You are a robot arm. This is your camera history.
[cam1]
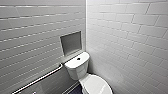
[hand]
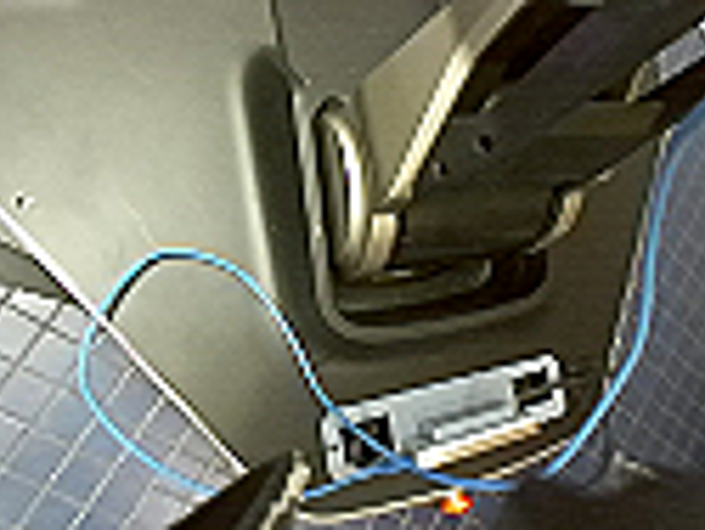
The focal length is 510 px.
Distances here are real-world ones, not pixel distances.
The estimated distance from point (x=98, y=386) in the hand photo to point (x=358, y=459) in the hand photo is 15.4 inches.
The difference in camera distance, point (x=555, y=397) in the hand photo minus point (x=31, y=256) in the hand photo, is 3.8 inches.
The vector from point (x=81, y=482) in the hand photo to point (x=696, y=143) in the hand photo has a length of 47.3 inches.
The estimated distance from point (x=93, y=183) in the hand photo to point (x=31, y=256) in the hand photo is 2.5 inches.
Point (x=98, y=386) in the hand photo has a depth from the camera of 23.8 inches.
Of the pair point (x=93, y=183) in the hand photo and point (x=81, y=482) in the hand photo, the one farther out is point (x=81, y=482) in the hand photo.
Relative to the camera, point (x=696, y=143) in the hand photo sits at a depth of 39.5 inches.
